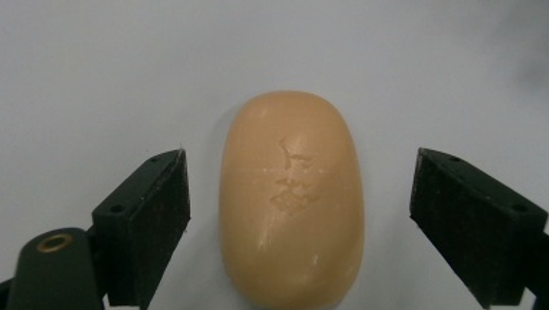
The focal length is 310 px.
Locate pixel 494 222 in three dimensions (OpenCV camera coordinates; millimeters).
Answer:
(48, 15, 69)

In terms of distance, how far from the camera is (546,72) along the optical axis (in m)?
0.176

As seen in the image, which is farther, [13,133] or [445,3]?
[445,3]

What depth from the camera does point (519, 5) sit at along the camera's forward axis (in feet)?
0.651

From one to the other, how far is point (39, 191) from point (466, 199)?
6.43 inches

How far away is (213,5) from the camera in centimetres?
18.8

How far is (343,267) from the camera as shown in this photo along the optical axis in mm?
111

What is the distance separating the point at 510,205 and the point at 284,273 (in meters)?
0.069

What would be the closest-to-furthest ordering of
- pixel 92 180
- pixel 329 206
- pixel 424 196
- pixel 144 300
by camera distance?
pixel 144 300 → pixel 424 196 → pixel 329 206 → pixel 92 180

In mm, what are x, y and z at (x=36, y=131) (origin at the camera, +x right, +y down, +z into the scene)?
(-116, -11, 148)

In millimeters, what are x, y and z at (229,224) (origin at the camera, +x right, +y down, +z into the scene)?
(-17, 26, 116)

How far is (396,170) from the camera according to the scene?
148 millimetres

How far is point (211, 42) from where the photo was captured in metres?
0.176

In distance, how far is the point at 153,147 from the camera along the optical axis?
0.484 ft

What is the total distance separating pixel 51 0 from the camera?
0.603ft

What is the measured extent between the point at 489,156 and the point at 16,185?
0.222 meters

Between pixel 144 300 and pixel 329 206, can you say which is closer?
pixel 144 300

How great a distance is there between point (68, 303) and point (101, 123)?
123mm

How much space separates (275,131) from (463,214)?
0.072m

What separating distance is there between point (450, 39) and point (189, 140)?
0.161m

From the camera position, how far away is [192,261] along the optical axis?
0.419 feet

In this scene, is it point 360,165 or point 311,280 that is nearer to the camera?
point 311,280

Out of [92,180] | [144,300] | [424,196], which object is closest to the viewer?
[144,300]
